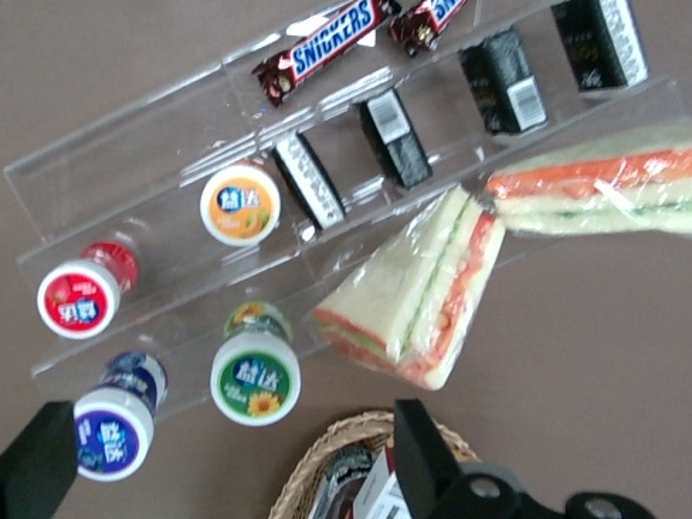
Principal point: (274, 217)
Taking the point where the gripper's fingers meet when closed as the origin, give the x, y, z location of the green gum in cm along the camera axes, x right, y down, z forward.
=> (-0.1, 4.1, 17.5)
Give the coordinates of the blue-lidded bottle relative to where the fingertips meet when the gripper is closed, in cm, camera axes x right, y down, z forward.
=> (-8.9, 8.0, 18.2)
